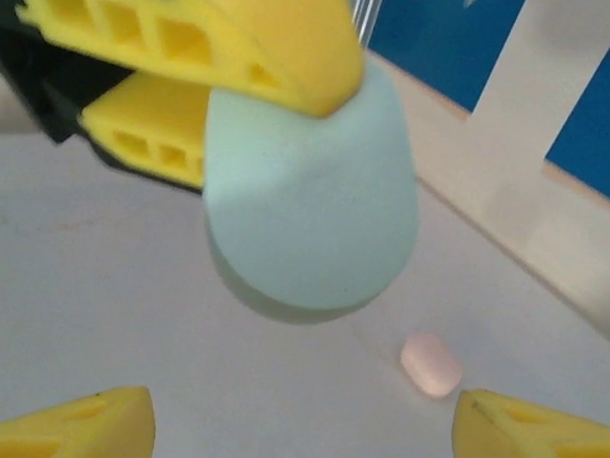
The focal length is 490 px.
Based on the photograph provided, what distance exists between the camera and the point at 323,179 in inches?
3.51

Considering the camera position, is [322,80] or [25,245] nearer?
[322,80]

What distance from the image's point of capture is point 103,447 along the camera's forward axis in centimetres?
7.1

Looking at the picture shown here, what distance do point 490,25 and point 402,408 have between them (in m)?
0.51

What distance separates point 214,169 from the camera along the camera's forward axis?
8.7 centimetres

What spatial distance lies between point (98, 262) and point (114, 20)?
0.41 meters

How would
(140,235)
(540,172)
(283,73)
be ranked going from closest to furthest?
(283,73)
(140,235)
(540,172)

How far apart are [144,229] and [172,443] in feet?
0.81

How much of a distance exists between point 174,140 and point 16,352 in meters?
0.33

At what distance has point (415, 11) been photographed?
75.3cm

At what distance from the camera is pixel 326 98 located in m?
0.09

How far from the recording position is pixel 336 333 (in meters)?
0.47

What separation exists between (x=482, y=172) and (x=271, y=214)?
0.66m

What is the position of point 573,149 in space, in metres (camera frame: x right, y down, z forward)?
(0.319, -0.095, 0.588)

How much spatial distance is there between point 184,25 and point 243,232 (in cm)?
3.9

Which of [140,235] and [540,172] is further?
[540,172]

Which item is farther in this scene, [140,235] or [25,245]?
[140,235]

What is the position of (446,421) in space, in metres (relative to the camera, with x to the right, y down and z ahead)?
(0.120, 0.162, 0.414)

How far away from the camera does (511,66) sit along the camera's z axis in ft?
2.09

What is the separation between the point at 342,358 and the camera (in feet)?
1.45

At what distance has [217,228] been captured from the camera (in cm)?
8.6

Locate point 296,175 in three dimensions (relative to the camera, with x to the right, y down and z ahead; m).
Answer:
(-0.002, -0.009, 0.088)

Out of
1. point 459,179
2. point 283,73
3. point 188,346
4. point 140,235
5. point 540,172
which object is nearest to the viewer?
point 283,73
